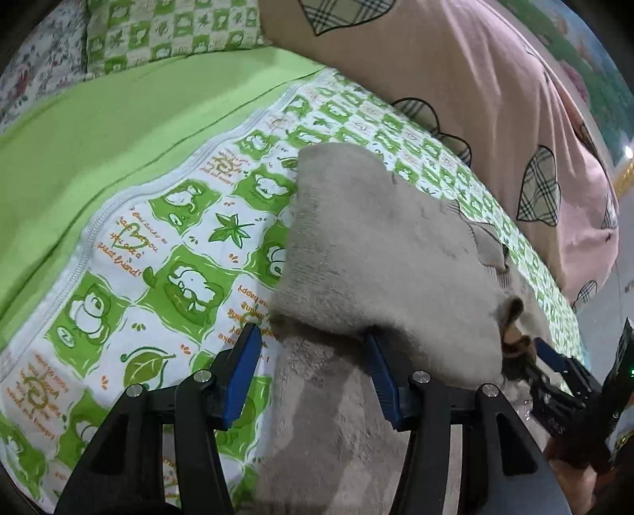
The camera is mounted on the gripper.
<question>Which of point (314, 446) and point (337, 169) is at the greater distance from the camera?</question>
<answer>point (337, 169)</answer>
<question>Which of point (239, 119) and point (386, 119) is at the greater distance from the camera?</question>
<answer>point (386, 119)</answer>
<question>Which of point (315, 212) and point (197, 338) is at the greater distance from the camera?</question>
<answer>point (315, 212)</answer>
<question>Is point (356, 248) less than 3 inches out from the lens? (yes/no)</question>
<answer>no</answer>
<question>Can you estimate how far point (314, 446) is from point (197, 338)?</question>
<answer>3.1 inches</answer>
<question>Kindly provide the distance between point (239, 119) and point (356, 248).</question>
<answer>7.7 inches</answer>
